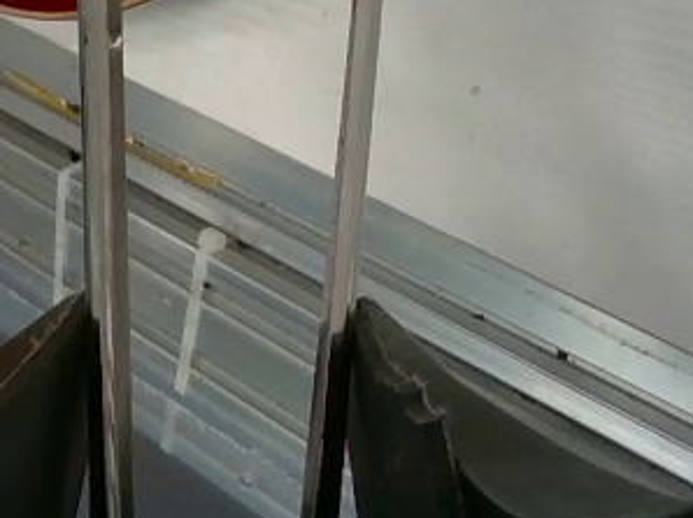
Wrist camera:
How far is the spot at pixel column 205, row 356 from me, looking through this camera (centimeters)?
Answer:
Its depth is about 32.9 centimeters.
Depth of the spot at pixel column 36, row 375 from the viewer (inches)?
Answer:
About 4.2 inches from the camera.
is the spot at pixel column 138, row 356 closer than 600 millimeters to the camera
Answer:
Yes
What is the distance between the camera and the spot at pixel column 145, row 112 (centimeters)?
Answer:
30.7 centimeters or so.
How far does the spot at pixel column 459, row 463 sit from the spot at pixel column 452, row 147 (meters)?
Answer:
Somewhere around 0.170 meters.
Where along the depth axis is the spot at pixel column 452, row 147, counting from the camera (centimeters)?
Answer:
24.4 centimeters.
